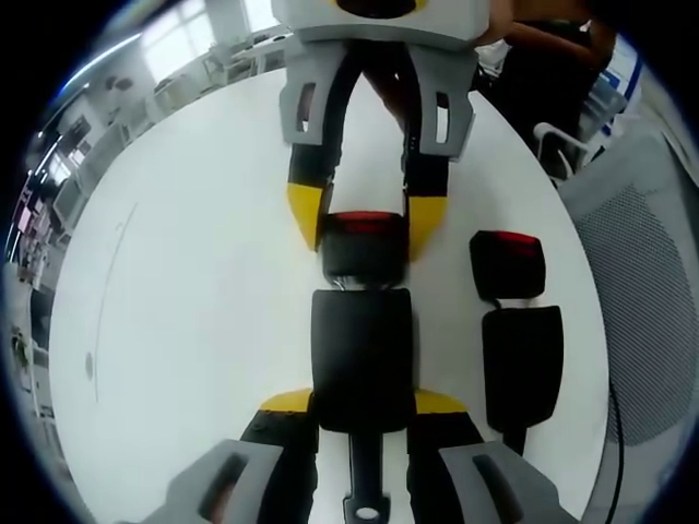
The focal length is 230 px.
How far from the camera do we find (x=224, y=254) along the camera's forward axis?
16.0 cm

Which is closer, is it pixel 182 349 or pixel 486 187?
pixel 182 349

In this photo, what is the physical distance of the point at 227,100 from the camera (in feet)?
0.981

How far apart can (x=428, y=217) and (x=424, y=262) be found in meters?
0.039

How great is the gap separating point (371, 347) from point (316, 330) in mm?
26

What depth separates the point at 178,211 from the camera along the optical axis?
0.605ft

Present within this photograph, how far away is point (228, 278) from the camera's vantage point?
0.500 ft

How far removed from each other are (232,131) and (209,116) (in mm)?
143

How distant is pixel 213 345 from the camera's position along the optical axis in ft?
0.439

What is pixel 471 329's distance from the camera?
0.134m

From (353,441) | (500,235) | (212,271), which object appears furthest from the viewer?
(212,271)

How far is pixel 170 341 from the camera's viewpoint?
5.25 inches

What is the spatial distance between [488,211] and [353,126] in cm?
16.7

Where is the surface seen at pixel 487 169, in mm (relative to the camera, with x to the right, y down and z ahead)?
(129, -109, 188)

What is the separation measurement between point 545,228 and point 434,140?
15.4 cm

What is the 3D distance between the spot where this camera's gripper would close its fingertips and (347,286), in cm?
5.8

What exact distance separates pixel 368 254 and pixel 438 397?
8.4 cm

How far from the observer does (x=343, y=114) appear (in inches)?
4.26

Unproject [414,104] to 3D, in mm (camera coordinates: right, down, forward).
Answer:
(28, -87, 89)

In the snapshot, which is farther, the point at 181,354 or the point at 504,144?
the point at 504,144

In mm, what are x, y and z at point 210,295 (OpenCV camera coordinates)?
(-111, 13, 148)

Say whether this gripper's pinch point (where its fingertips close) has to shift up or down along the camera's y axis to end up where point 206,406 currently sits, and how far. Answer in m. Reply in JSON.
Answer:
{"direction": "down", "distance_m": 0.029}

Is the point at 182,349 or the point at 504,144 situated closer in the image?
the point at 182,349

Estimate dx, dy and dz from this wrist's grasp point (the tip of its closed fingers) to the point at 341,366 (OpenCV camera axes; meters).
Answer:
(-0.011, -0.020, -0.019)

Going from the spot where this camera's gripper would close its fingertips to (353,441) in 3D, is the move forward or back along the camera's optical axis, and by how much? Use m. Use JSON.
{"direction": "back", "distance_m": 0.022}

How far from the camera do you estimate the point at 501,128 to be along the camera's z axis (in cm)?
22.5

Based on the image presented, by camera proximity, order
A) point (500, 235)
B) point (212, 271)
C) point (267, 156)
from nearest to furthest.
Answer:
point (500, 235) < point (212, 271) < point (267, 156)
